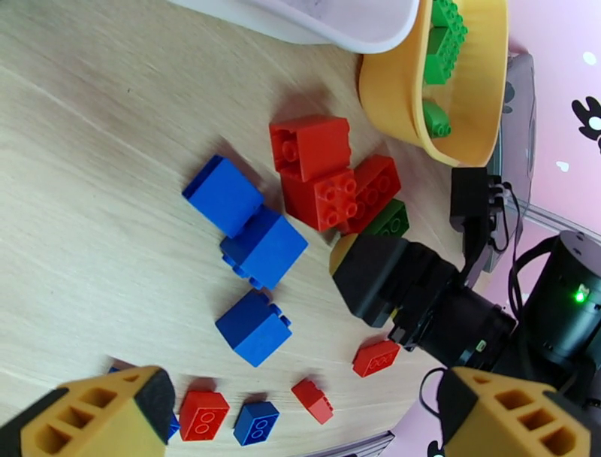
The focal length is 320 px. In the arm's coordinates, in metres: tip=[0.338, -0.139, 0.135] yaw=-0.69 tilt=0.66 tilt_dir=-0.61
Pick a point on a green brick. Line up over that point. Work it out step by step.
Green brick: pixel (391, 222)
Spot straight below the gripper: (178, 245)
Gap right in the picture ≈ 0.172 m
Gap up in the picture ≈ -0.020 m (measured parallel to the ground, though from here the point appears above the landing spot)
Picture right, in the arm's axes = (cos(yaw), sin(yaw)) = (cos(-0.69), sin(-0.69)) = (0.771, -0.637)
Picture up, in the arm's axes = (-sin(yaw), cos(yaw)) = (0.637, 0.771)
Move = gap right · picture right + gap up · picture up = 0.172 · (0.771, -0.637) + (-0.020) · (0.637, 0.771) = (0.120, -0.125) m
New position = tip + move = (0.338, -0.139) + (0.120, -0.125) = (0.458, -0.264) m
Distance to move = √(0.120² + (-0.125)²) = 0.173 m
Lined up before moving (within 0.02 m)? 0.173 ≥ 0.02, so no
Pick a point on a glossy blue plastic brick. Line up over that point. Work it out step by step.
Glossy blue plastic brick: pixel (258, 418)
Spot straight below the gripper: (178, 245)
Gap right in the picture ≈ 0.026 m
Gap up in the picture ≈ -0.178 m
Picture right, in the arm's axes = (cos(yaw), sin(yaw)) = (cos(-0.69), sin(-0.69)) = (0.771, -0.637)
Picture up, in the arm's axes = (-sin(yaw), cos(yaw)) = (0.637, 0.771)
Move = gap right · picture right + gap up · picture up = 0.026 · (0.771, -0.637) + (-0.178) · (0.637, 0.771) = (-0.093, -0.154) m
New position = tip + move = (0.338, -0.139) + (-0.093, -0.154) = (0.245, -0.293) m
Distance to move = √((-0.093)² + (-0.154)²) = 0.180 m
Lined up before moving (within 0.02 m)? 0.180 ≥ 0.02, so no
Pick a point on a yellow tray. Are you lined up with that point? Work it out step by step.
Yellow tray: pixel (393, 91)
Spot straight below the gripper: (178, 245)
Gap right in the picture ≈ 0.129 m
Gap up in the picture ≈ 0.089 m
Picture right, in the arm's axes = (cos(yaw), sin(yaw)) = (cos(-0.69), sin(-0.69)) = (0.771, -0.637)
Picture up, in the arm's axes = (-sin(yaw), cos(yaw)) = (0.637, 0.771)
Move = gap right · picture right + gap up · picture up = 0.129 · (0.771, -0.637) + 0.089 · (0.637, 0.771) = (0.156, -0.014) m
New position = tip + move = (0.338, -0.139) + (0.156, -0.014) = (0.494, -0.153) m
Distance to move = √(0.156² + (-0.014)²) = 0.157 m
Lined up (within 0.02 m)? 0.157 ≥ 0.02, so no
